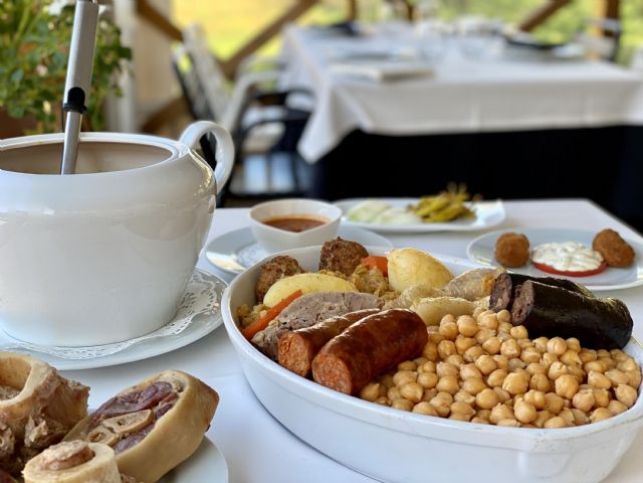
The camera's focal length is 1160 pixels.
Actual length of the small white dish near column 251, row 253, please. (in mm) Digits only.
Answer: 187
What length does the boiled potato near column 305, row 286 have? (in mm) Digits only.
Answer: 74
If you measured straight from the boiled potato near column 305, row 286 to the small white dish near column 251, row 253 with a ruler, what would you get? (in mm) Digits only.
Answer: 214
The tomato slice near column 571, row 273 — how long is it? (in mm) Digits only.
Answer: 72
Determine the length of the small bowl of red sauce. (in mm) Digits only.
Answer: 93
